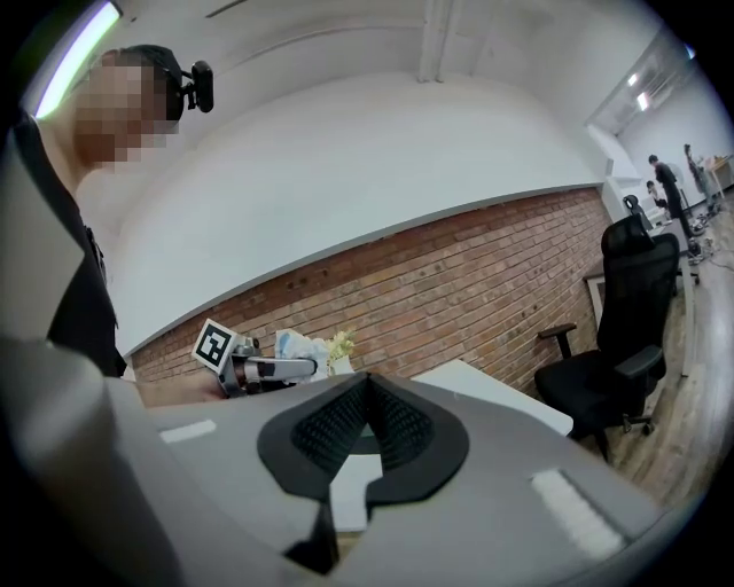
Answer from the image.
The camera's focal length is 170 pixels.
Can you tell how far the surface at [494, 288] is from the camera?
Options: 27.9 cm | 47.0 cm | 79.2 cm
79.2 cm
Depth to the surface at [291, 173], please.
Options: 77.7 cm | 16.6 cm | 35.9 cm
77.7 cm
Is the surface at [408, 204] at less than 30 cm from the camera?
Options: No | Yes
No
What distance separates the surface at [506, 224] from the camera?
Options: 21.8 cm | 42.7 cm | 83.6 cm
83.6 cm
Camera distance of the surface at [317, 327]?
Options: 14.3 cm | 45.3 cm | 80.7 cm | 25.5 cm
80.7 cm
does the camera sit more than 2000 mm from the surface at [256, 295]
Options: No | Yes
No
